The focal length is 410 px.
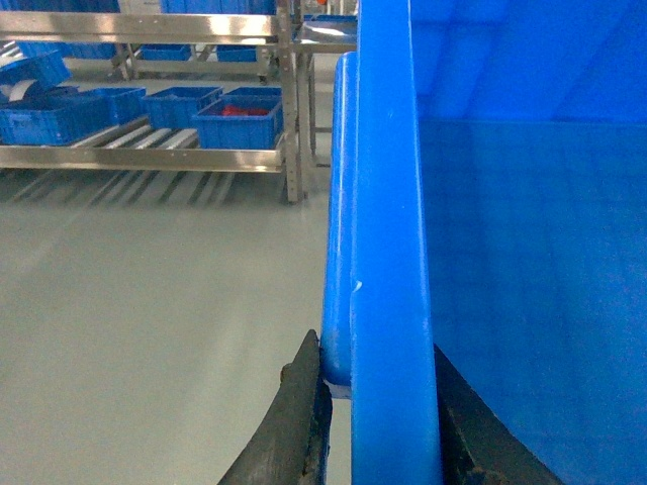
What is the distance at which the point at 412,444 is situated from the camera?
2.53 inches

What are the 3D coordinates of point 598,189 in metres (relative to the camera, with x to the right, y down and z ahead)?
(0.180, -0.043, 0.275)

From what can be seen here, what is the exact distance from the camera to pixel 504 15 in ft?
0.686

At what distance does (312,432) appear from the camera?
8.0 centimetres

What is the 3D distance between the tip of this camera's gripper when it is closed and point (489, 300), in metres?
0.167

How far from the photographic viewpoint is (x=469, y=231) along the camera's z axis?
0.863 ft

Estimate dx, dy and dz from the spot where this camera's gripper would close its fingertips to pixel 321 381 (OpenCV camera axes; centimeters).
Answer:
(-1.1, 0.6, -0.9)

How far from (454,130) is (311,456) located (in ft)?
0.860

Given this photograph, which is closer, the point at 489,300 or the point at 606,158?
the point at 489,300

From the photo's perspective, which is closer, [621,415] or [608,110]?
[621,415]

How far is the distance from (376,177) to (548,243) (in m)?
0.211

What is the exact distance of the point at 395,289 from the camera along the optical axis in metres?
0.077

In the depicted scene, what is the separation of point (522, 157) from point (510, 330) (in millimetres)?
126

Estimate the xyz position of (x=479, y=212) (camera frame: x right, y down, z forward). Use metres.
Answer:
(0.097, -0.026, 0.270)

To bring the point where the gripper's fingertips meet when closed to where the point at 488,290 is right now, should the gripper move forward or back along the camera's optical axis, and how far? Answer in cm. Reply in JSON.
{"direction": "forward", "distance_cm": 14.6}

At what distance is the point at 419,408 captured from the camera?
0.220 feet

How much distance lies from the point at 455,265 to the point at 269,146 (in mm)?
1560

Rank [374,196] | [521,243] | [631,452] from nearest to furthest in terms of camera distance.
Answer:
[374,196]
[631,452]
[521,243]

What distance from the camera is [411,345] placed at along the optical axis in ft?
0.237

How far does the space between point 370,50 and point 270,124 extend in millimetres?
1657

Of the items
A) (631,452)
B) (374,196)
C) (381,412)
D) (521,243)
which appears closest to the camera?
(381,412)

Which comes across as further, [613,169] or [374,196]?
[613,169]

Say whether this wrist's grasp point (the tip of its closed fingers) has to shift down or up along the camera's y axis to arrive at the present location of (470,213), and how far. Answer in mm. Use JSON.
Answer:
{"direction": "up", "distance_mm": 48}

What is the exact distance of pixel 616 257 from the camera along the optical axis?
255 millimetres

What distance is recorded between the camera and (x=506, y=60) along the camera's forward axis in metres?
0.237

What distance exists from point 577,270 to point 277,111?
66.53 inches

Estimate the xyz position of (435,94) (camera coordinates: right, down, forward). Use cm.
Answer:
(6.6, -10.3, 26.4)
